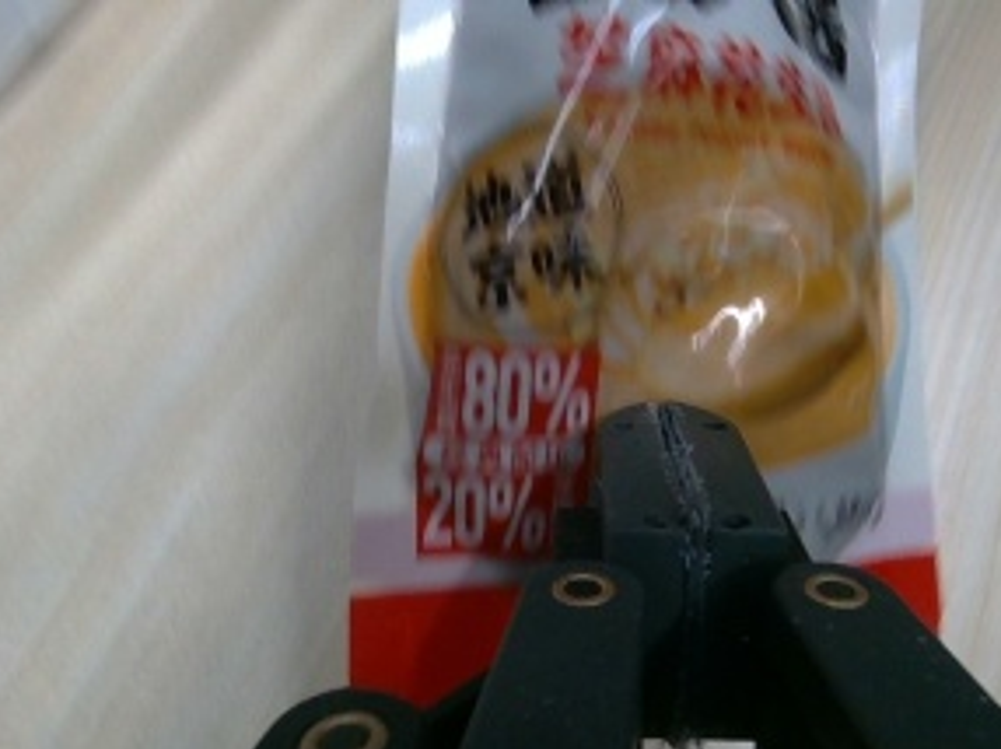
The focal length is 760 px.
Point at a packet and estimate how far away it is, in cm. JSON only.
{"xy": [649, 215], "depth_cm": 11.7}
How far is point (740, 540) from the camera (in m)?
0.073
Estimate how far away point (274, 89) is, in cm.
14.1
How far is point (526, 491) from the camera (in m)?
0.102
